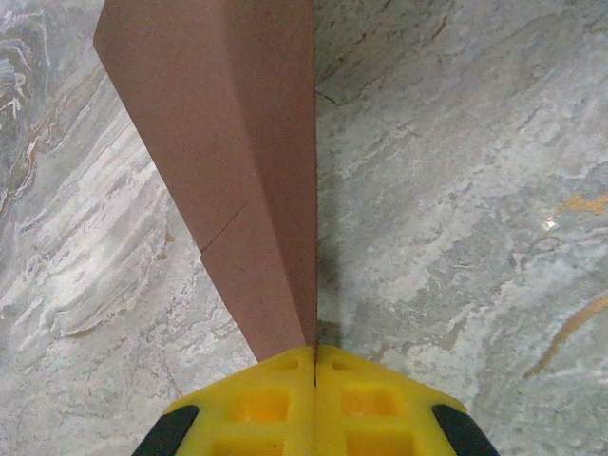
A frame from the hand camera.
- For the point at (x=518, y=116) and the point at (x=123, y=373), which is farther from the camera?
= point at (x=123, y=373)
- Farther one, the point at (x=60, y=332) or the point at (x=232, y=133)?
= point at (x=60, y=332)
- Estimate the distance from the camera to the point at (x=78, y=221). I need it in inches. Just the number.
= 6.1
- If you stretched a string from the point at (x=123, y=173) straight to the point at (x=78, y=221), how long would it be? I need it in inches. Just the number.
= 1.3
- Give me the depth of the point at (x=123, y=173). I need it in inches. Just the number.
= 5.7
